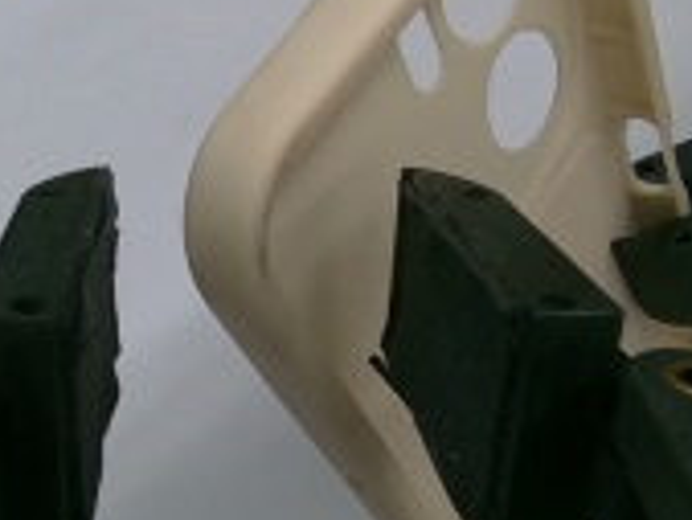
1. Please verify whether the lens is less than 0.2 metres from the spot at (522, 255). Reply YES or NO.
YES
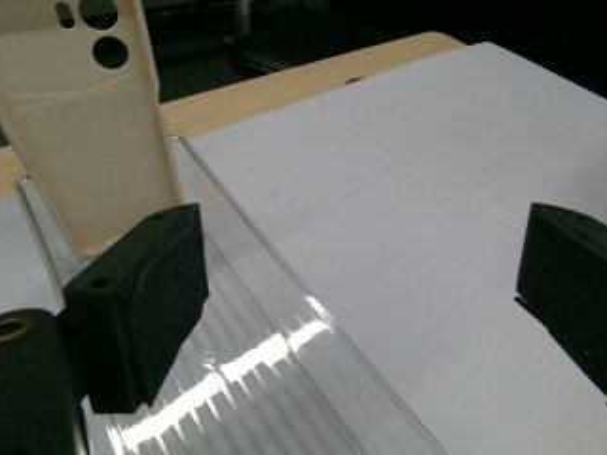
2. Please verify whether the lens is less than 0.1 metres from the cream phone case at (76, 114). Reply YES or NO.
NO
